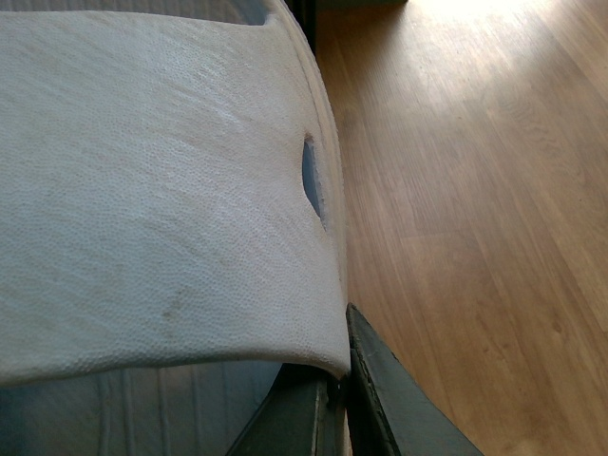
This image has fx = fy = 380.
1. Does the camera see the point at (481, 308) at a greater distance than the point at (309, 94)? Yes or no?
Yes
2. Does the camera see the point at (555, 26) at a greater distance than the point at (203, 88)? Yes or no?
Yes
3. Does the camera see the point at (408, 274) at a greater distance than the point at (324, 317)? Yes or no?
Yes
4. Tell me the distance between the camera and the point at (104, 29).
2.8 inches
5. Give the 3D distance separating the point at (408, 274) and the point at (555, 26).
25.4 inches
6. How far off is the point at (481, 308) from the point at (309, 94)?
19.2 inches
